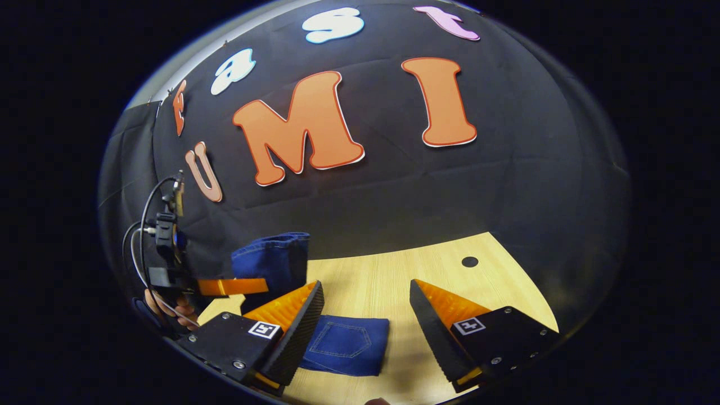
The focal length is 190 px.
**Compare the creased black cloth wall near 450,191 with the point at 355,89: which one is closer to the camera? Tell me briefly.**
Looks like the point at 355,89.

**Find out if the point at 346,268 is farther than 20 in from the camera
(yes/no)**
Yes

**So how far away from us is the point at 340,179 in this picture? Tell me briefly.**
20.5 in from the camera.

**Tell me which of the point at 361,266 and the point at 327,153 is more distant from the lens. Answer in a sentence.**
The point at 361,266 is more distant.

